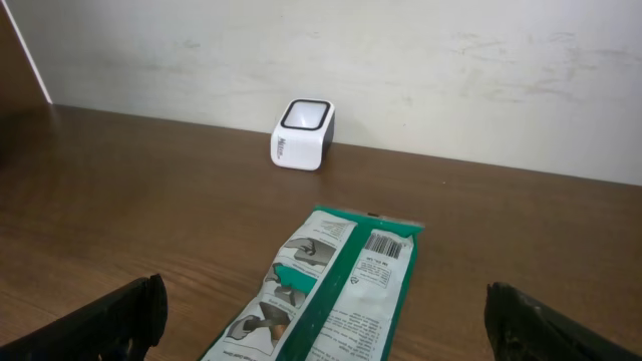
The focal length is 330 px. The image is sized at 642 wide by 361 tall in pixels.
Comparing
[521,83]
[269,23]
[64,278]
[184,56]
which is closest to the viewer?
[64,278]

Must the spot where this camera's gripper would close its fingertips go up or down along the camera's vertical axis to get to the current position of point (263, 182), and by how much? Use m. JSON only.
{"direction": "up", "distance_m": 0.031}

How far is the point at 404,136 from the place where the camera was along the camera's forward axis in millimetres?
608

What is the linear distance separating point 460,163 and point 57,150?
763mm

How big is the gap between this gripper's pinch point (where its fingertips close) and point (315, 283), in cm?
21.8

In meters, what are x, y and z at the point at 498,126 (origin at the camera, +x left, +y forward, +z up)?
(-0.301, 0.542, 0.088)

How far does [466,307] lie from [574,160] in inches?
15.13

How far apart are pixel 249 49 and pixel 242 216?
0.37m

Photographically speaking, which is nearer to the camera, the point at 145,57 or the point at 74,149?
the point at 74,149

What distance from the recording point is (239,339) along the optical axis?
257mm

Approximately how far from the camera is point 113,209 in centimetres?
45.1

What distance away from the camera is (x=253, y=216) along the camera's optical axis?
437mm

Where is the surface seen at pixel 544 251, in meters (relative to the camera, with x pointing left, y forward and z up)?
(-0.261, 0.373, -0.083)

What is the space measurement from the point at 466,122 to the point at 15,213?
0.69 metres

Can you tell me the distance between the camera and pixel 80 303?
308mm

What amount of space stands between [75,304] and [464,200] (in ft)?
1.58

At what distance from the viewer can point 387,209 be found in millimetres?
451

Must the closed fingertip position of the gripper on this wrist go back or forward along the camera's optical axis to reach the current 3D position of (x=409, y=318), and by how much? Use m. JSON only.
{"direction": "forward", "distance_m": 0.199}

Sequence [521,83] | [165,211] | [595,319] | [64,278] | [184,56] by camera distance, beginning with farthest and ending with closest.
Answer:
[184,56] > [521,83] > [165,211] > [64,278] > [595,319]

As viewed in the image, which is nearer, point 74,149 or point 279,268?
point 279,268

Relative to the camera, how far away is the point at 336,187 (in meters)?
0.51

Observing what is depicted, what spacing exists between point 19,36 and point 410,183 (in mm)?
1052

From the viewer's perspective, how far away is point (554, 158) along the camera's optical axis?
1.750 feet

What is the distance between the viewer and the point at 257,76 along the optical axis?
2.166 feet

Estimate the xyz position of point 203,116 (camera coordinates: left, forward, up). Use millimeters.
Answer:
(267, 755, 145)

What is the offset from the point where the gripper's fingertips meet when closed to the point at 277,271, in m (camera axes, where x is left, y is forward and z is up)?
(0.039, 0.219, -0.054)

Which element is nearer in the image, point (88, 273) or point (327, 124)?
point (88, 273)
